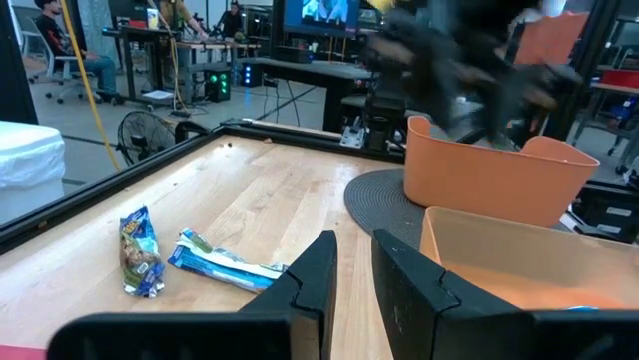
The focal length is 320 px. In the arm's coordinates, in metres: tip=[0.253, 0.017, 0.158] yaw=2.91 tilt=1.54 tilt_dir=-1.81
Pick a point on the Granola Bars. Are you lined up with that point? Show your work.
Granola Bars: pixel (140, 255)
Where the gripper would land if it went straight down: below the picture
Error right in the picture ≈ -0.165 m
Error up in the picture ≈ 0.158 m
Picture right, in the arm's axes = (cos(yaw), sin(yaw)) = (cos(2.91), sin(2.91)) = (-0.973, 0.230)
Picture up, in the arm's axes = (-sin(yaw), cos(yaw)) = (-0.230, -0.973)
Move = error right · picture right + error up · picture up = -0.165 · (-0.973, 0.230) + 0.158 · (-0.230, -0.973) = (0.124, -0.192) m
Goal = tip + move = (0.253, 0.017) + (0.124, -0.192) = (0.377, -0.175) m
Length of the move = √(0.124² + (-0.192)²) = 0.229 m
Lined up (within 0.02 m)? 0.229 ≥ 0.02, so no
